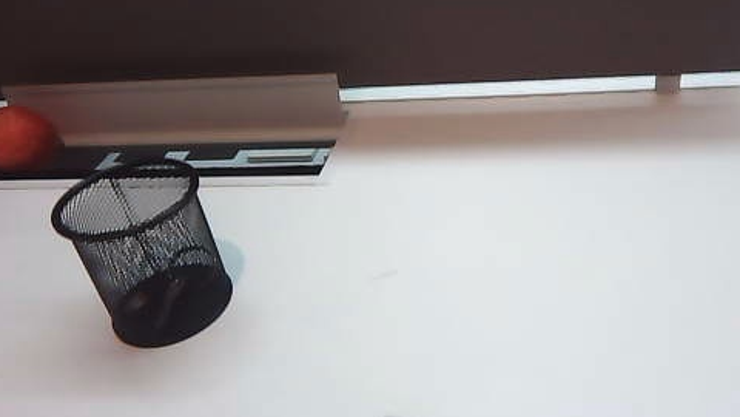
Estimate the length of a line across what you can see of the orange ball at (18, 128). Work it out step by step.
True size ≈ 6.2 cm
Edge pixels: (18, 107), (18, 169)
Size in the image = 169 − 107 = 62 px
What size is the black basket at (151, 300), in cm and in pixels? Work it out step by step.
True size ≈ 12.7 cm
Edge pixels: (108, 170), (201, 330)
Size in the image = √((201 − 108)² + (330 − 170)²) = 185 px
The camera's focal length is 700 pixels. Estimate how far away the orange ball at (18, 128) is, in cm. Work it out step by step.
Distance = focal length × true size ÷ size in the image = 700 × 6.2 ÷ 62 = 70.0 cm
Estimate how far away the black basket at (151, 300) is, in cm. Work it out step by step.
Distance = focal length × true size ÷ size in the image = 700 × 12.7 ÷ 185 = 48.1 cm
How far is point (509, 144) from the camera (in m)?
0.647
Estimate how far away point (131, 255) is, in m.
0.437
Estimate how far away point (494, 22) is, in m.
0.660
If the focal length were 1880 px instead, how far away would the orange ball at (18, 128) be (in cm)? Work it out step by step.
Distance = focal length × true size ÷ size in the image = 1880 × 6.2 ÷ 62 = 188.0 cm
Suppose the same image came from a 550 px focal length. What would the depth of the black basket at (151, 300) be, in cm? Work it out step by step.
Distance = focal length × true size ÷ size in the image = 550 × 12.7 ÷ 185 = 37.8 cm
